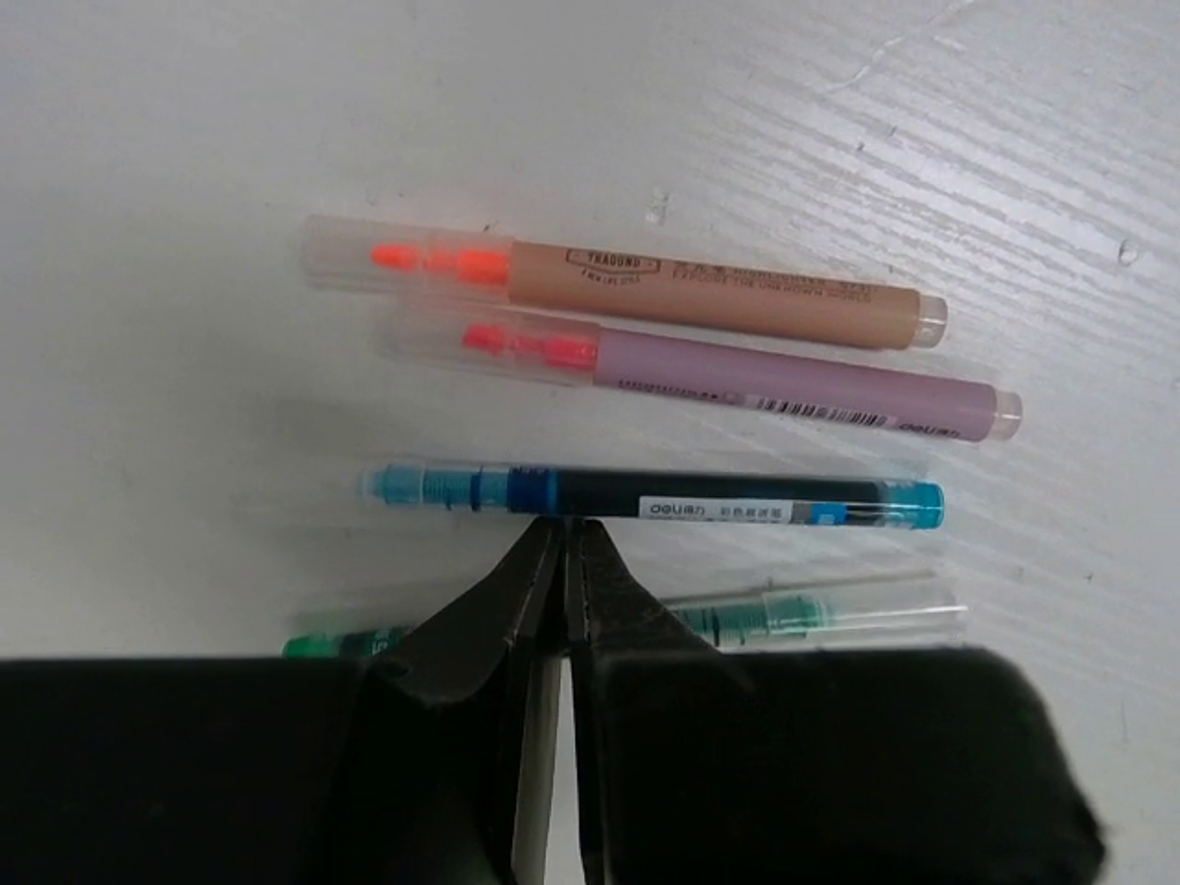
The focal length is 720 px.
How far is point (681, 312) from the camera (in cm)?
13.3
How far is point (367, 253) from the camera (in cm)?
13.5
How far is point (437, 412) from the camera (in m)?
0.15
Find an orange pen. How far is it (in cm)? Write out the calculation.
Location: (371, 257)
Edges: (302, 248), (945, 321)
Apparent size = sqrt((945 - 302)^2 + (321 - 248)^2) = 647 px
Real size ≈ 12.1 cm
Depth = focal length * real size / apparent size = 720 * 12.1 / 647 = 13.5 cm
